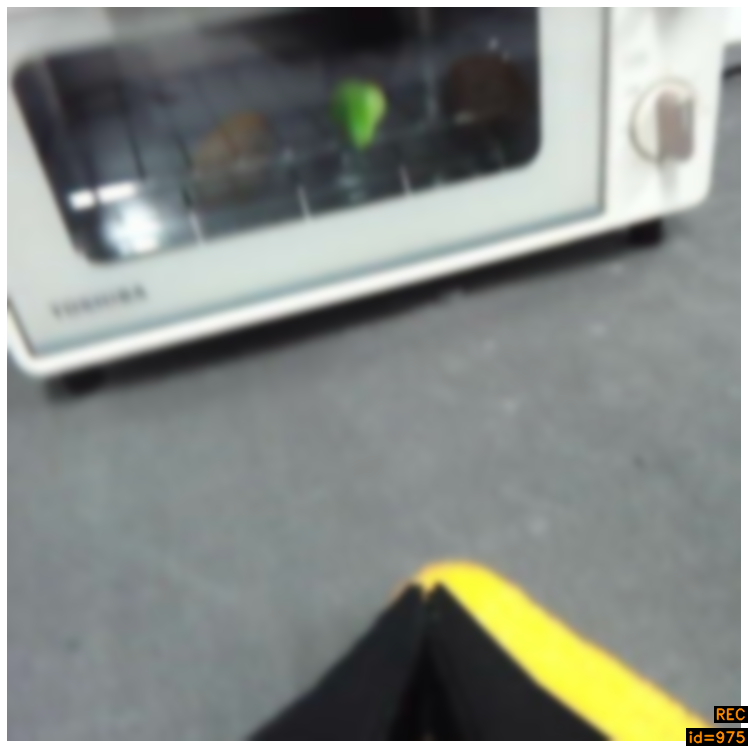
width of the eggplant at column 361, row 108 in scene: 2.5cm
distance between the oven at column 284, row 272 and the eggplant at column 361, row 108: 8.2cm
